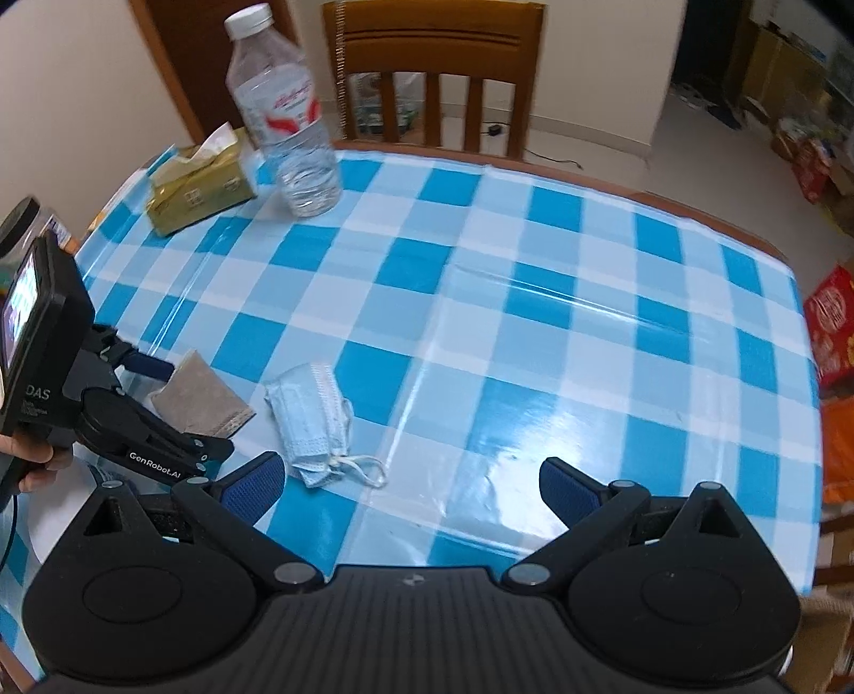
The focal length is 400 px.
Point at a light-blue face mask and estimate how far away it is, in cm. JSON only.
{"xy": [313, 413], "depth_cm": 24.3}
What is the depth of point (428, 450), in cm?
25.7
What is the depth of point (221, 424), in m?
0.27
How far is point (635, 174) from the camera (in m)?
1.43
